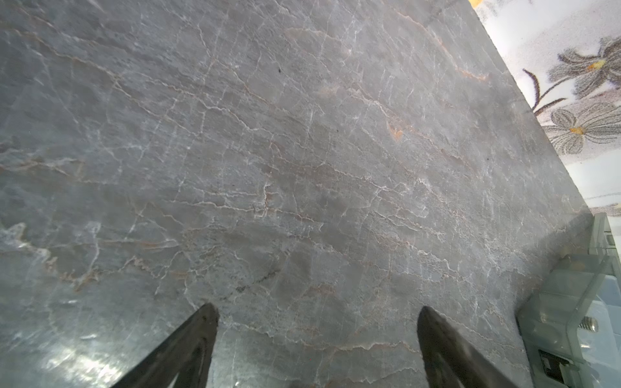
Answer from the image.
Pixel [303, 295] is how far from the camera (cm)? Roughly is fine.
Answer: about 14cm
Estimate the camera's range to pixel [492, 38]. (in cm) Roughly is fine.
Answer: about 34cm
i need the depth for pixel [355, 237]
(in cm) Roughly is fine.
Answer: about 17cm
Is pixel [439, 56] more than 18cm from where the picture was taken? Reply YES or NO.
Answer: YES
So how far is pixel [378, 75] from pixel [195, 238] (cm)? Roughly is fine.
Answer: about 20cm
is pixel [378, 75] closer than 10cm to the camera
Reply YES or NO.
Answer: NO
